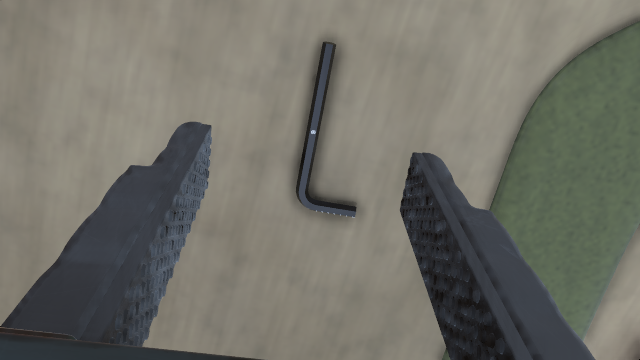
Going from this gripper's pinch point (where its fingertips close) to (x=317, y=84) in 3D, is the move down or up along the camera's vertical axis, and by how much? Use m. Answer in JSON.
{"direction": "up", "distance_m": 0.046}

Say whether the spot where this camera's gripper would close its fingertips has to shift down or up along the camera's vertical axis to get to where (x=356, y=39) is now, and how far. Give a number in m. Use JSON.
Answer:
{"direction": "up", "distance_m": 0.068}

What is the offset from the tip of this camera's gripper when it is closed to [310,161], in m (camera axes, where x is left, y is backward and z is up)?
(0.001, -0.107, 0.006)

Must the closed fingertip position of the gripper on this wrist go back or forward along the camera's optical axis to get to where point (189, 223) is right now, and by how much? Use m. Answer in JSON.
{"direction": "back", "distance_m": 0.032}

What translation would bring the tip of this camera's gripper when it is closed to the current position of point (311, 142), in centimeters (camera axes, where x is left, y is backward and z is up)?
(0.1, -10.3, 1.6)

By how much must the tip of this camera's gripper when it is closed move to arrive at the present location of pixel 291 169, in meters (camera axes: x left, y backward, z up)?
(0.012, -0.116, 0.002)

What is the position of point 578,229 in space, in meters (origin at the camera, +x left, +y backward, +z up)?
(-0.150, -0.335, -0.029)

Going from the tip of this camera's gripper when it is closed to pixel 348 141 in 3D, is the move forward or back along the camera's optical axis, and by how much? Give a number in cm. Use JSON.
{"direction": "forward", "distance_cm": 10.9}

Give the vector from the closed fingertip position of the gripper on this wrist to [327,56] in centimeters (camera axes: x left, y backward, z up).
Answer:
(-0.8, -8.4, 5.9)

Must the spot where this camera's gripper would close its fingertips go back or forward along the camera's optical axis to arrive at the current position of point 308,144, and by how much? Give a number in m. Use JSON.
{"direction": "forward", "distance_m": 0.103}

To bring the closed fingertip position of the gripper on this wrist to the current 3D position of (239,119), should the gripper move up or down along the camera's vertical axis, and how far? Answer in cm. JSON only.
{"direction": "up", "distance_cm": 2.9}

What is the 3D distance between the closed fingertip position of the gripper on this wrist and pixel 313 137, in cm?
10.3

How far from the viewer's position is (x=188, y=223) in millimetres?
174

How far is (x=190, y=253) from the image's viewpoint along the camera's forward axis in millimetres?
345

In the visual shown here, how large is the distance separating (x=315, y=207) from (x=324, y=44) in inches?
3.59

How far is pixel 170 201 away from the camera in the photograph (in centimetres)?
14.2

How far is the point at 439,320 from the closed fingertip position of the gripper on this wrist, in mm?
79

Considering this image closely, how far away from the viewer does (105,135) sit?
316 millimetres
